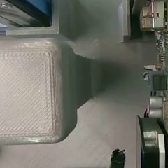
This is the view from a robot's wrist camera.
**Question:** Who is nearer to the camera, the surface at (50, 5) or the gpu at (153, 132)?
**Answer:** gpu at (153, 132)

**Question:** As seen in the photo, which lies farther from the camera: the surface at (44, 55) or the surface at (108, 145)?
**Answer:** surface at (108, 145)

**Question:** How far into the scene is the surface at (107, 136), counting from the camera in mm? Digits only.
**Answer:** 216

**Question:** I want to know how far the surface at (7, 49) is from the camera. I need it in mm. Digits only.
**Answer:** 76

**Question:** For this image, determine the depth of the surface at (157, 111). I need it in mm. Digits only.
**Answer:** 142

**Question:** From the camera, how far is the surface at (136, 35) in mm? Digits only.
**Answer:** 196

